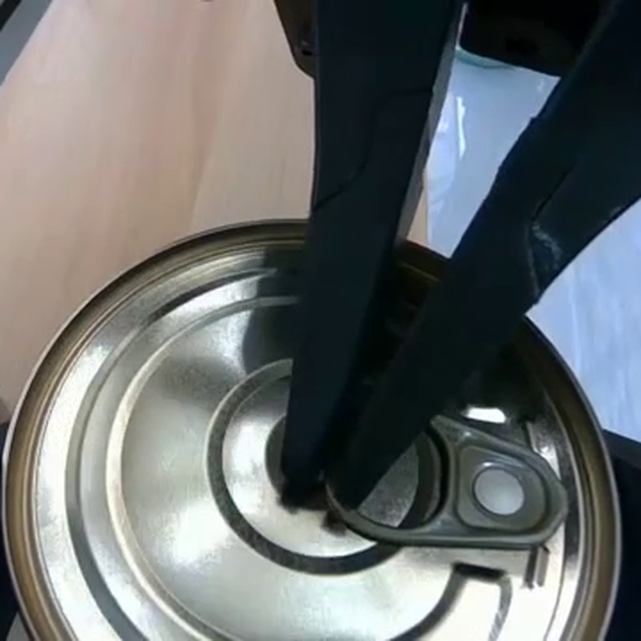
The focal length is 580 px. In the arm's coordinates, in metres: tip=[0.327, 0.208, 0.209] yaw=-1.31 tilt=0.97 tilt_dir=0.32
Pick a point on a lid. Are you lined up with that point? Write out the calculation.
Lid: pixel (234, 490)
Where the gripper would land, going straight down: (291, 427)
Offset right in the image ≈ -0.009 m
Offset up in the image ≈ -0.018 m
Image right, in the arm's axes = (cos(yaw), sin(yaw)) = (cos(-1.31), sin(-1.31)) = (0.258, -0.966)
Image up, in the arm's axes = (-sin(yaw), cos(yaw)) = (0.966, 0.258)
Move = offset right · image right + offset up · image up = -0.009 · (0.258, -0.966) + (-0.018) · (0.966, 0.258) = (-0.020, 0.004) m
Goal = tip + move = (0.327, 0.208) + (-0.020, 0.004) = (0.307, 0.212) m
Distance to move = √((-0.020)² + 0.004²) = 0.02040 m
Lined up (within 0.02 m)? 0.02040 ≥ 0.02, so no
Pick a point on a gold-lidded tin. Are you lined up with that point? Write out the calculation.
Gold-lidded tin: pixel (145, 444)
Where the gripper would land, going straight down: (291, 427)
Offset right in the image ≈ -0.023 m
Offset up in the image ≈ -0.012 m
Image right, in the arm's axes = (cos(yaw), sin(yaw)) = (cos(-1.31), sin(-1.31)) = (0.258, -0.966)
Image up, in the arm's axes = (-sin(yaw), cos(yaw)) = (0.966, 0.258)
Move = offset right · image right + offset up · image up = -0.023 · (0.258, -0.966) + (-0.012) · (0.966, 0.258) = (-0.018, 0.019) m
Goal = tip + move = (0.327, 0.208) + (-0.018, 0.019) = (0.309, 0.227) m
Distance to move = √((-0.018)² + 0.019²) = 0.026 m
Lined up (within 0.02 m)? 0.026 ≥ 0.02, so no
